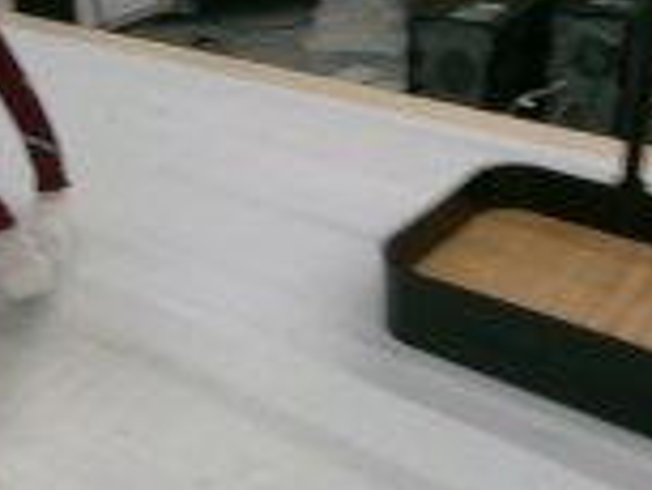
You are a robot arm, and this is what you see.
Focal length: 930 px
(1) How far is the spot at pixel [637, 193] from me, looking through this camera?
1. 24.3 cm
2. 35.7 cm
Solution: 2.
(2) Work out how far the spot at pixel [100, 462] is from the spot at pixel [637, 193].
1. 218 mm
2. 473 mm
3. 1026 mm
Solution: 1.
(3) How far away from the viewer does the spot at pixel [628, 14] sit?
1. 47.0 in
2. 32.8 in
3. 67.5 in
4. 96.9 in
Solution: 3.
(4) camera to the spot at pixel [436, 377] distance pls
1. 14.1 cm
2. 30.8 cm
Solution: 2.
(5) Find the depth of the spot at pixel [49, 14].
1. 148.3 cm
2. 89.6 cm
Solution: 1.
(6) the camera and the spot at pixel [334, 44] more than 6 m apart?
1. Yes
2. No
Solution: 2.
